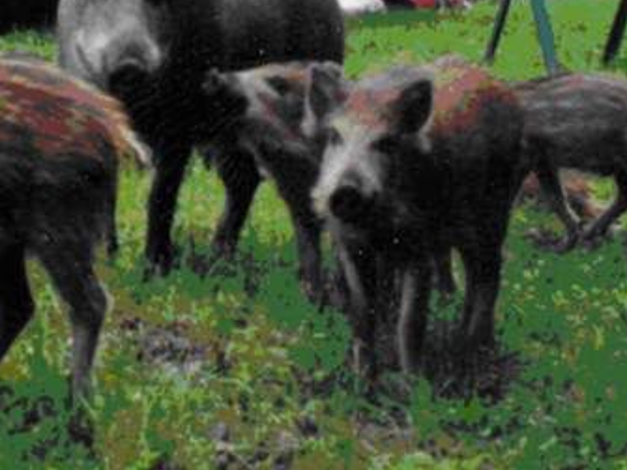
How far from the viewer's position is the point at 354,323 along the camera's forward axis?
24.0 feet

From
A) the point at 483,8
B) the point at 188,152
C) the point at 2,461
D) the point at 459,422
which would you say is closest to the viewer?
the point at 2,461

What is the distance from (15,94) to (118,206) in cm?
405

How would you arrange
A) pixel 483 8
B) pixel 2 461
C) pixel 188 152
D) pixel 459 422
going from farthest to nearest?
1. pixel 483 8
2. pixel 188 152
3. pixel 459 422
4. pixel 2 461

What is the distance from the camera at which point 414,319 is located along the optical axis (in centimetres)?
735

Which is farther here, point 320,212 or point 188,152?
point 188,152

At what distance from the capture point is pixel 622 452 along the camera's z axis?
7066 millimetres

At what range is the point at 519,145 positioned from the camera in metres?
7.75

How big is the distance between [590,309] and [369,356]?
1.81 metres

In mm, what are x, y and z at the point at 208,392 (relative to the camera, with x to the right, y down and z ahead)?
(-371, 557, 7074)

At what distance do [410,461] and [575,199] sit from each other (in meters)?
4.41

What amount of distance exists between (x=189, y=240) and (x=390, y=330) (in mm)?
1714

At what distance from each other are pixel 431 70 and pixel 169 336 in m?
1.46

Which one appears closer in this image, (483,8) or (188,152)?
(188,152)

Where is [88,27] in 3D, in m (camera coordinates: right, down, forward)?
(-0.95, -0.88, 8.41)

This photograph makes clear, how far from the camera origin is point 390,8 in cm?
2938

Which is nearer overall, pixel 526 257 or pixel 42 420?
pixel 42 420

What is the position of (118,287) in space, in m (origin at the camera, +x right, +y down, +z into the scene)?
(-0.82, 0.22, 8.37)

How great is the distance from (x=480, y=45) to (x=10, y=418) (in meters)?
14.1

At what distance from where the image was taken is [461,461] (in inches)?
268

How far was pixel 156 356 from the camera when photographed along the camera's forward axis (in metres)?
7.55

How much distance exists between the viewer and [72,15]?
8.59 m
